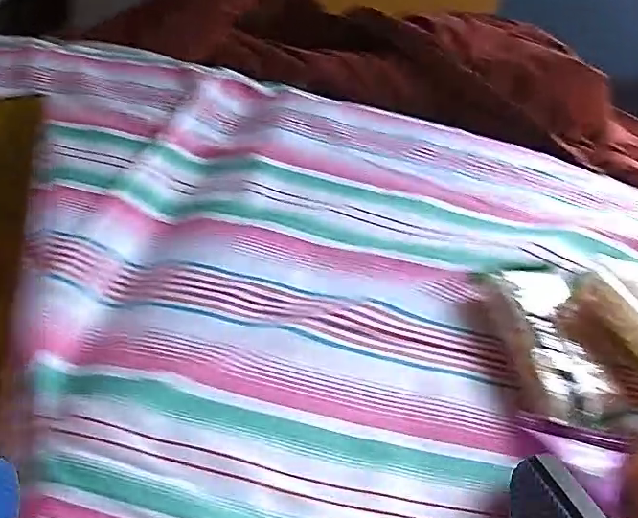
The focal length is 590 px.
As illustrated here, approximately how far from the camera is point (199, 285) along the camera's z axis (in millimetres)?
289

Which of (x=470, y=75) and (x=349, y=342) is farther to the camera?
(x=470, y=75)

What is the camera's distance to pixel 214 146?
15.65 inches

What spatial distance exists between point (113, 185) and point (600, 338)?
0.289m

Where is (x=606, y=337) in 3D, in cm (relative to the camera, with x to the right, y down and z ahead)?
(15.1, 3.9, 28.0)

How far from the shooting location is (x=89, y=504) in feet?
0.636

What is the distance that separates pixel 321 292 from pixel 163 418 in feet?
0.348

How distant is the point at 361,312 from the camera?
29.1 centimetres

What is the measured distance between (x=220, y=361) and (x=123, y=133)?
8.05 inches

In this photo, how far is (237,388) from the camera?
0.247 metres

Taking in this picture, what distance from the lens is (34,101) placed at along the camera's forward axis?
31.4 cm

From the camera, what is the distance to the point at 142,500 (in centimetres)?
20.0

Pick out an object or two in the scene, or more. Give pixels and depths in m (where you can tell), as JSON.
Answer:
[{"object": "wrapped snack bar", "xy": [576, 357], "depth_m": 0.271}, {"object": "gold metal tray", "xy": [6, 207]}, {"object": "dark red cloth", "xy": [391, 54], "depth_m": 0.546}]

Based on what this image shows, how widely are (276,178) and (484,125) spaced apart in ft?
0.791

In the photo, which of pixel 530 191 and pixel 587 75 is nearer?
pixel 530 191

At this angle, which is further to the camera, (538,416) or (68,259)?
(68,259)

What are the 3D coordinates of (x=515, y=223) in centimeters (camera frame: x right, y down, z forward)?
(13.0, -2.4, 37.4)

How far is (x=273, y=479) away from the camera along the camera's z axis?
218 millimetres
